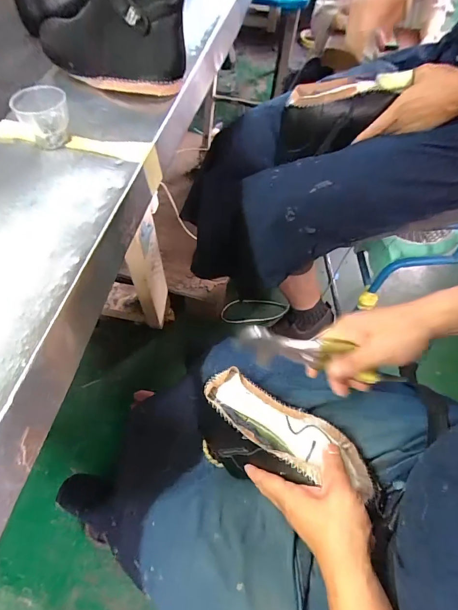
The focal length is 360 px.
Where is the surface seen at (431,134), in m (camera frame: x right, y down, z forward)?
(0.319, -0.265, 0.615)

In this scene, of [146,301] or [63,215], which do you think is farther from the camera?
[146,301]

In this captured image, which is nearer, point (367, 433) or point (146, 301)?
point (367, 433)

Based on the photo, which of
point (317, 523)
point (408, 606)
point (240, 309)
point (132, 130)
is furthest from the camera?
point (240, 309)

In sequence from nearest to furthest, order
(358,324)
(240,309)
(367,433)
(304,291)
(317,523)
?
(317,523) < (358,324) < (367,433) < (304,291) < (240,309)

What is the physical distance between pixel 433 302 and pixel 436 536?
20.9 cm

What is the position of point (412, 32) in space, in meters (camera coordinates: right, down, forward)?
(0.492, -0.727, 1.077)

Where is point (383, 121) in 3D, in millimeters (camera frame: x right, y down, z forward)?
(253, -299, 641)

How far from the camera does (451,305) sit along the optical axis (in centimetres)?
35.7

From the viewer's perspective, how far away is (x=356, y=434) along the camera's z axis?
423 mm

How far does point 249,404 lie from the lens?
0.431 metres

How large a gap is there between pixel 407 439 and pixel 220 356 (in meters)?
0.257

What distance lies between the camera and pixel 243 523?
0.414 m

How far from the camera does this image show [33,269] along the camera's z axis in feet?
1.229

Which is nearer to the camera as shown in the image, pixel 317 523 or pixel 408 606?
pixel 408 606

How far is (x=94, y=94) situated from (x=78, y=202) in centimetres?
22.6

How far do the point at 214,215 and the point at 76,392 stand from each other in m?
0.588

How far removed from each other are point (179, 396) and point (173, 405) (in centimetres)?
1.7

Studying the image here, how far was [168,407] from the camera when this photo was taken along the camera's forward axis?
55.3 cm

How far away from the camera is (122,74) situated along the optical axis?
1.841 feet

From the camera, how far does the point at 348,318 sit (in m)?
0.388

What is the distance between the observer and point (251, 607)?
12.98 inches

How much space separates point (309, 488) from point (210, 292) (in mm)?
776
